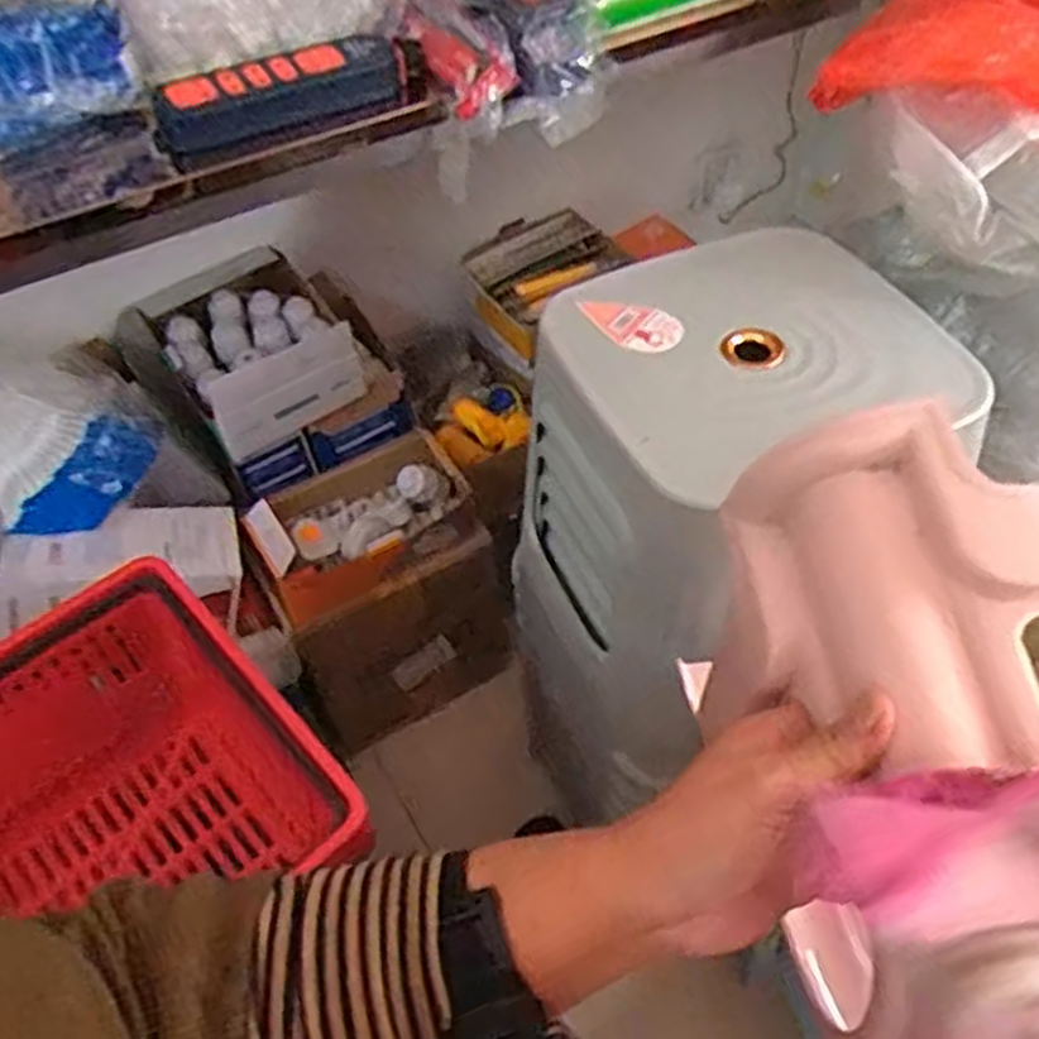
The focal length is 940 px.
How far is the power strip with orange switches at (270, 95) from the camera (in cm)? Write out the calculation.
Opposite edges: (156, 135), (421, 63)
Physical size: about 21.0 cm
Apparent size = sqrt((421 - 156)^2 + (135 - 63)^2) = 275 px
Depth = focal length * physical size / apparent size = 940 * 21.0 / 275 = 71.8 cm
